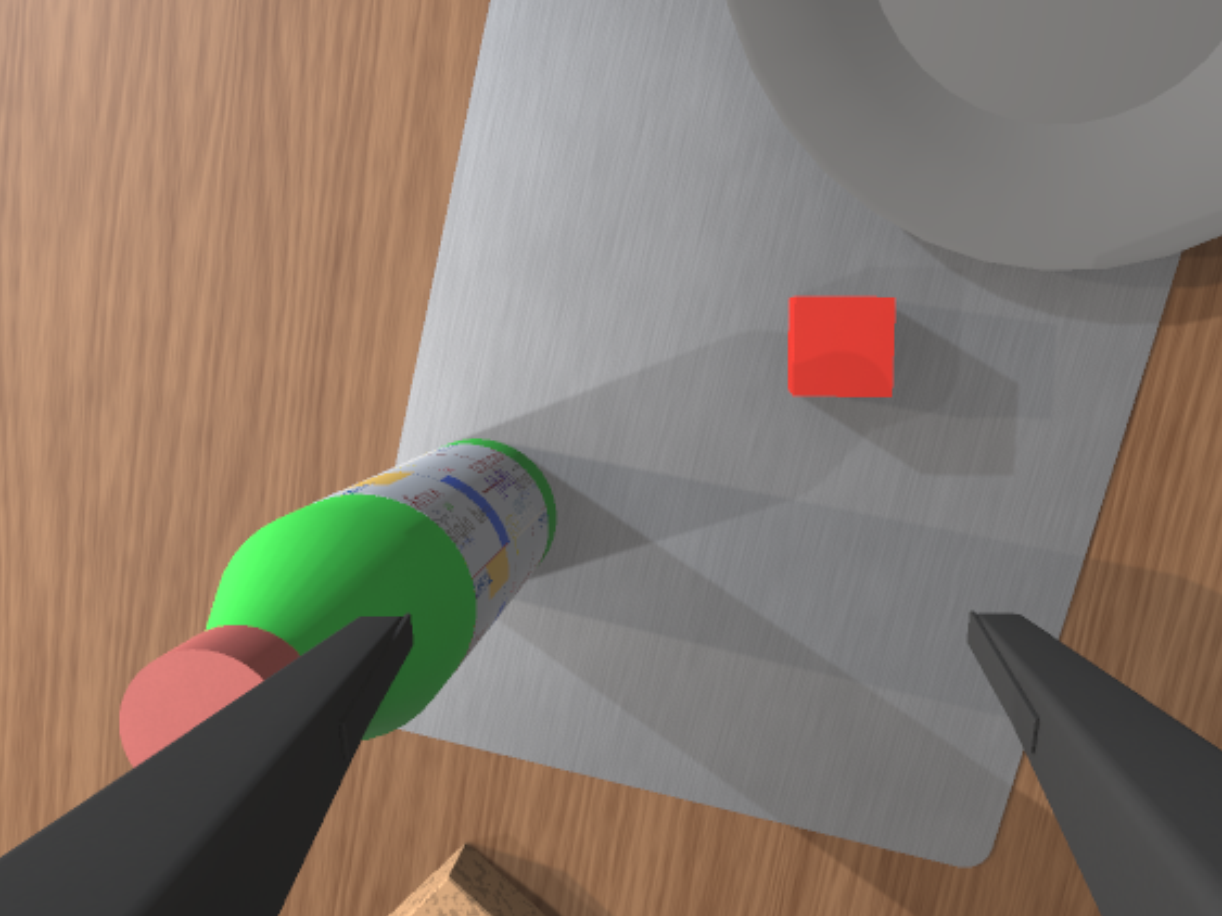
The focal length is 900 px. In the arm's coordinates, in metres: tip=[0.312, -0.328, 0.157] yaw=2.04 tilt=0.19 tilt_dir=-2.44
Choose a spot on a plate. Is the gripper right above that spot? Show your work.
Plate: at (1079, 33)
Where the gripper would land: (717, 444)
Error right in the picture ≈ 0.123 m
Error up in the picture ≈ 0.141 m
Picture right, in the arm's axes = (cos(yaw), sin(yaw)) = (cos(2.04), sin(2.04)) = (-0.452, 0.892)
Picture up, in the arm's axes = (-sin(yaw), cos(yaw)) = (-0.892, -0.452)
Move = error right · picture right + error up · picture up = 0.123 · (-0.452, 0.892) + 0.141 · (-0.892, -0.452) = (-0.181, 0.046) m
Goal = tip + move = (0.312, -0.328) + (-0.181, 0.046) = (0.131, -0.282) m
Length of the move = √((-0.181)² + 0.046²) = 0.187 m
Lined up (within 0.02 m)? 0.187 ≥ 0.02, so no
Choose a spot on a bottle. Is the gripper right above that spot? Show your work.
Bottle: at (354, 563)
Where the gripper would land: (717, 444)
Error right in the picture ≈ -0.077 m
Error up in the picture ≈ -0.008 m
Picture right, in the arm's axes = (cos(yaw), sin(yaw)) = (cos(2.04), sin(2.04)) = (-0.452, 0.892)
Picture up, in the arm's axes = (-sin(yaw), cos(yaw)) = (-0.892, -0.452)
Move = error right · picture right + error up · picture up = -0.077 · (-0.452, 0.892) + (-0.008) · (-0.892, -0.452) = (0.042, -0.065) m
Goal = tip + move = (0.312, -0.328) + (0.042, -0.065) = (0.354, -0.393) m
Length of the move = √(0.042² + (-0.065)²) = 0.077 m
Lined up (within 0.02 m)? 0.077 ≥ 0.02, so no
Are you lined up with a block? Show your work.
Block: at (841, 346)
Where the gripper would land: (717, 444)
Error right in the picture ≈ 0.041 m
Error up in the picture ≈ 0.036 m
Picture right, in the arm's axes = (cos(yaw), sin(yaw)) = (cos(2.04), sin(2.04)) = (-0.452, 0.892)
Picture up, in the arm's axes = (-sin(yaw), cos(yaw)) = (-0.892, -0.452)
Move = error right · picture right + error up · picture up = 0.041 · (-0.452, 0.892) + 0.036 · (-0.892, -0.452) = (-0.051, 0.020) m
Goal = tip + move = (0.312, -0.328) + (-0.051, 0.020) = (0.261, -0.308) m
Length of the move = √((-0.051)² + 0.020²) = 0.055 m
Lined up (within 0.02 m)? 0.055 ≥ 0.02, so no
